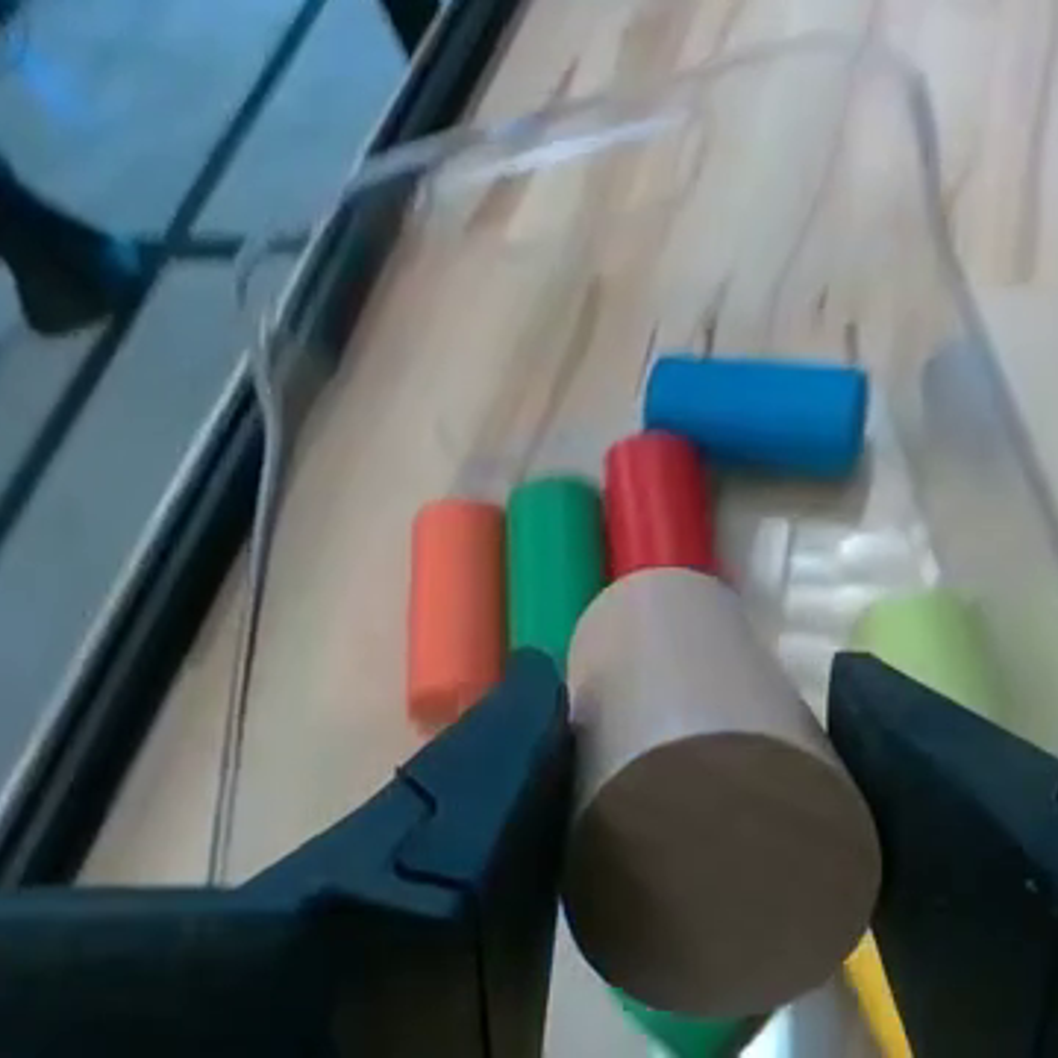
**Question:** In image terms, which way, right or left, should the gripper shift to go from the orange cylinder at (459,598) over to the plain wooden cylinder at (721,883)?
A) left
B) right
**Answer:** B

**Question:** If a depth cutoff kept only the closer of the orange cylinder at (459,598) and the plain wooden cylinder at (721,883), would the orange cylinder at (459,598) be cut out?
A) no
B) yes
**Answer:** B

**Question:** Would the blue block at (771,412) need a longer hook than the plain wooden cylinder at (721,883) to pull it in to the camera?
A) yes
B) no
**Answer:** A

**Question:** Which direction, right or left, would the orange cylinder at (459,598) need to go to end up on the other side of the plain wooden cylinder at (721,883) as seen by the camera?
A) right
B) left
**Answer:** A

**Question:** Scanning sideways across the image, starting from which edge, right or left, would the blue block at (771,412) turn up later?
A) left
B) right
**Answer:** A

